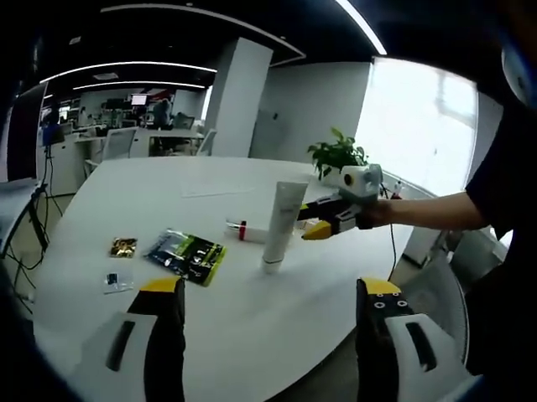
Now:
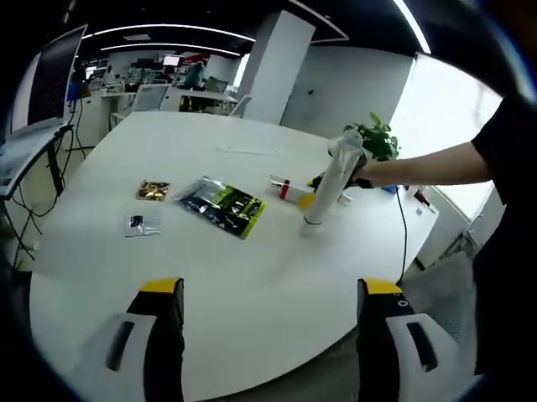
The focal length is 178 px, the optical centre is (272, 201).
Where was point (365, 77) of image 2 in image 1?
[325, 91]
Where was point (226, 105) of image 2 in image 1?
[195, 141]
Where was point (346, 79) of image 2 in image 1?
[307, 98]
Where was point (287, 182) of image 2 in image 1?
[243, 223]
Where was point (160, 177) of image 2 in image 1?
[129, 233]
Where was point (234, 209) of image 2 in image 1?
[196, 259]
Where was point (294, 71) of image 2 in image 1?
[256, 98]
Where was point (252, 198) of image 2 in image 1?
[214, 244]
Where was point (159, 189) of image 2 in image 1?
[129, 246]
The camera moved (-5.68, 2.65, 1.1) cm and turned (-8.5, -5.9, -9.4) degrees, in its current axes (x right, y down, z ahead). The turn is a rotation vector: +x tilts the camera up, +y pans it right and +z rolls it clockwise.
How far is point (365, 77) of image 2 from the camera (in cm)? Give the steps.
In image 1: (325, 91)
Lens distortion: too large to triangulate
Depth by eye ≈ 208.2 cm
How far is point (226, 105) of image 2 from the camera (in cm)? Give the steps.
In image 1: (195, 141)
Lens distortion: too large to triangulate
Depth by eye ≈ 270.8 cm
